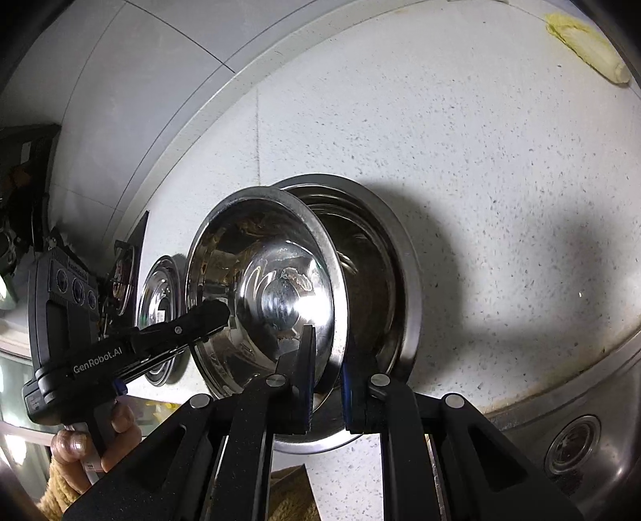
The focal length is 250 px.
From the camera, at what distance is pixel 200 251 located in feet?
0.512

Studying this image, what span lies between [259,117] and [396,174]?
0.901 ft

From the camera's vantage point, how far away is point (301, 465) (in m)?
0.161

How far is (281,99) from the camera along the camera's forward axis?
315 millimetres

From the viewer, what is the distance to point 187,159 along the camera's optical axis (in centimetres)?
47.3

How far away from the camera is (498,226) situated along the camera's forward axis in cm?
13.1

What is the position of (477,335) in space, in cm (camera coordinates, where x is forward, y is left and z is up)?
(12.6, -9.6, -3.9)

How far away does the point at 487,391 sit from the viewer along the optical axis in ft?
0.368

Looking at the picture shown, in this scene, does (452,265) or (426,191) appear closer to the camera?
(452,265)

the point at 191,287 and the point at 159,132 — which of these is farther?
the point at 159,132

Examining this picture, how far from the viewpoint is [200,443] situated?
0.160 feet

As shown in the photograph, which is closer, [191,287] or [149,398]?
[191,287]

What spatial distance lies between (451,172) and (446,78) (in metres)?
0.129

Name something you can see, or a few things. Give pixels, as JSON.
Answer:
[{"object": "larger steel bowl", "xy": [377, 276]}]

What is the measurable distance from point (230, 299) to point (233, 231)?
49mm

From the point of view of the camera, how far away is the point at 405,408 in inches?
2.46

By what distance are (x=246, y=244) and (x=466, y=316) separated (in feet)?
0.497

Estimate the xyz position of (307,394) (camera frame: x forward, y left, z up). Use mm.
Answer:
(75, 5, -41)
